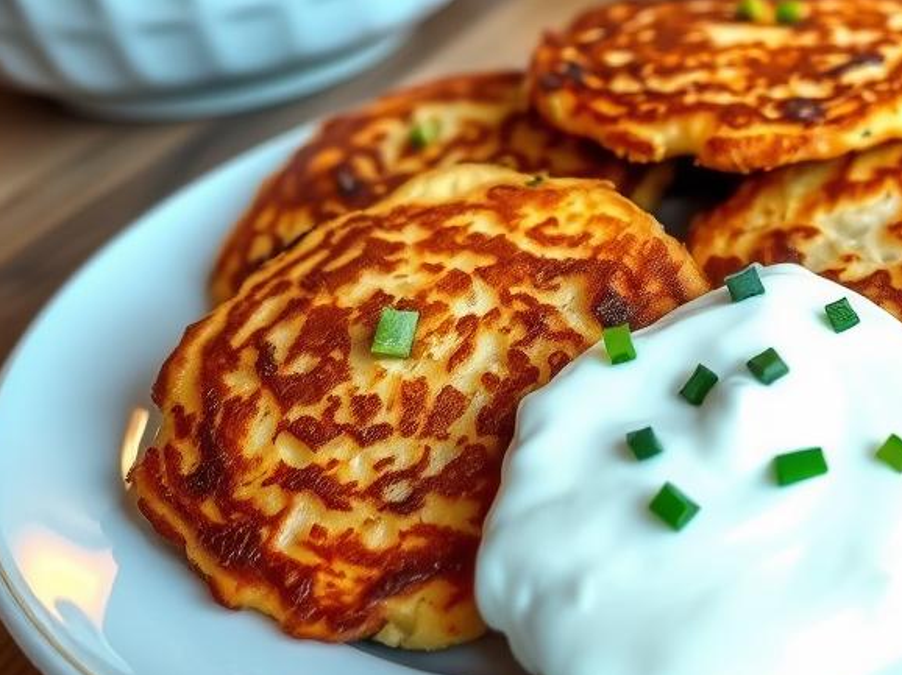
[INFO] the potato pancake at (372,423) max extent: 10.9 cm.
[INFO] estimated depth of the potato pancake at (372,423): 43.3 cm.
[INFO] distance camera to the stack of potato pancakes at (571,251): 45.8 cm.
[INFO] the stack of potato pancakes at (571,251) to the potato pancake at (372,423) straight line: 5.4 cm.
